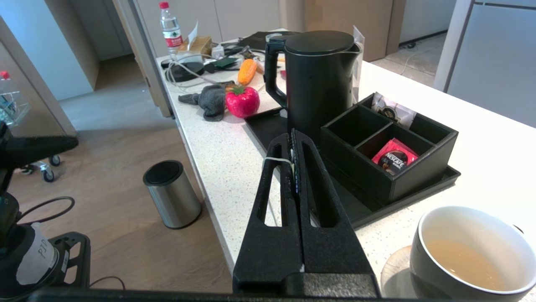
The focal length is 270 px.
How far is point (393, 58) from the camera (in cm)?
285.0
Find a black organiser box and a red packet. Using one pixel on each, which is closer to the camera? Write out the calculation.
Black organiser box: pixel (356, 134), depth ≈ 50.6 cm
Red packet: pixel (395, 156), depth ≈ 41.2 cm
Depths: 41.2 < 50.6
Closer: red packet
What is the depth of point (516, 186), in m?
0.40
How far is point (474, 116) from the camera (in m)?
0.55
